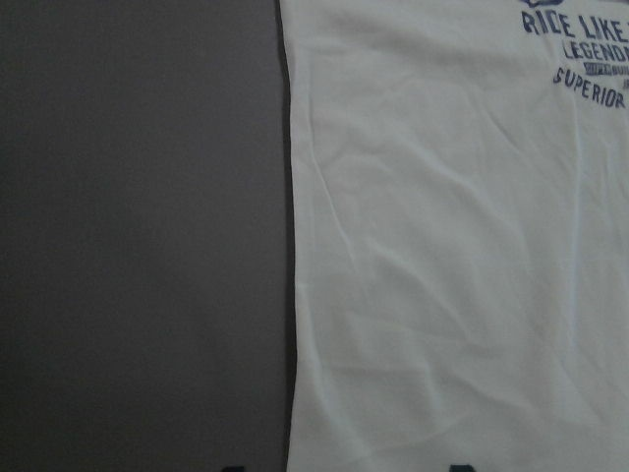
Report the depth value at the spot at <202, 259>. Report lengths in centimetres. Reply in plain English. 18.9 cm.
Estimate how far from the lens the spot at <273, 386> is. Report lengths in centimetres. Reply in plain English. Looks like 18.6 cm.
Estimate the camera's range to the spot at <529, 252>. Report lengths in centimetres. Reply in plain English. Depth: 22.8 cm.
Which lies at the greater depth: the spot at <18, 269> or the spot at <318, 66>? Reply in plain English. The spot at <318, 66> is further.
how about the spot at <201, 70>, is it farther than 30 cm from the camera no
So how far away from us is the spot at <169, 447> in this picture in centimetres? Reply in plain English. 17.2 cm, roughly.
